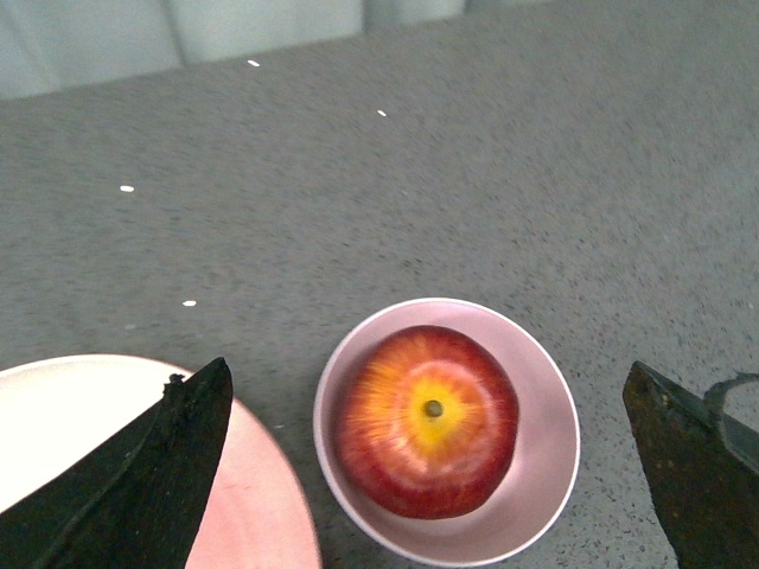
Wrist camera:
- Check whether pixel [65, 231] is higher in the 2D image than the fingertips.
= yes
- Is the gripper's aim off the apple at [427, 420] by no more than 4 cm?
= no
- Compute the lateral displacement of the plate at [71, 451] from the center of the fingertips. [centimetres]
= left: 15.8
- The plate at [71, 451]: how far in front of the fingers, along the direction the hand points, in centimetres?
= 7.8
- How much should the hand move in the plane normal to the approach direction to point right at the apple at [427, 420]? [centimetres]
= right: 0.9 / down: 7.1
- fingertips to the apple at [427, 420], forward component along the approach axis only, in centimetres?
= 5.8
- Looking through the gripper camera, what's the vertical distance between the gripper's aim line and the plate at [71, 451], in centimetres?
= down: 11.2
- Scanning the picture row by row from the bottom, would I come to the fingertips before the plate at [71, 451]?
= no
